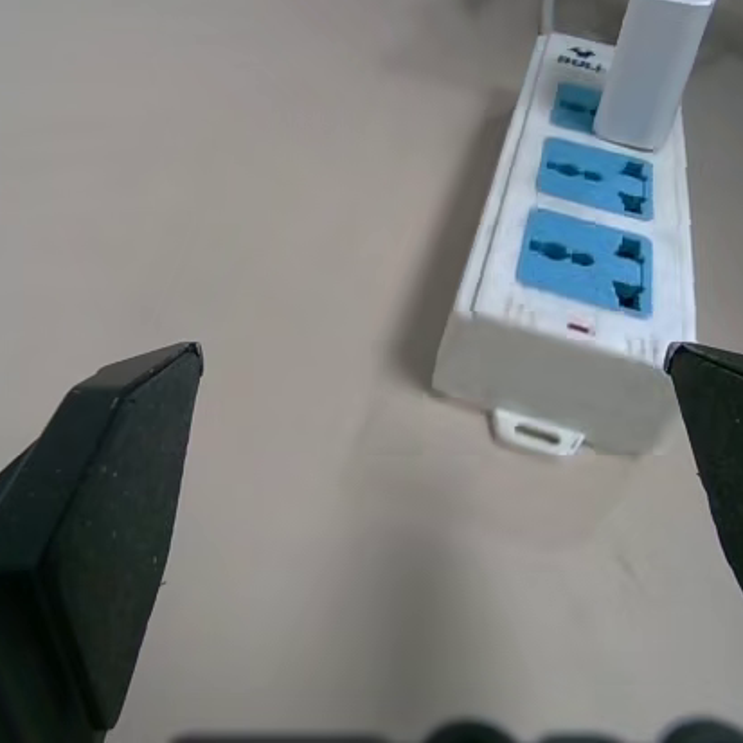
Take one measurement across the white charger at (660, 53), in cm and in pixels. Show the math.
Actual span ≈ 2.2 cm
Opposite edges: (620, 41), (692, 64)
Span in the image = √((692 - 620)² + (64 - 41)²) = 76 px
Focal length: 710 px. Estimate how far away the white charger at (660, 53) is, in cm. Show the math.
Depth = focal length · actual span / span in the image = 710 · 2.2 / 76 = 20.6 cm
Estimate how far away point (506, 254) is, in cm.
17.8
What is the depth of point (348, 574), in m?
0.149
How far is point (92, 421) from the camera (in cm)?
7.3
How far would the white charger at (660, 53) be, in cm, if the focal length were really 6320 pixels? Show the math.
Depth = focal length · actual span / span in the image = 6320 · 2.2 / 76 = 182.9 cm
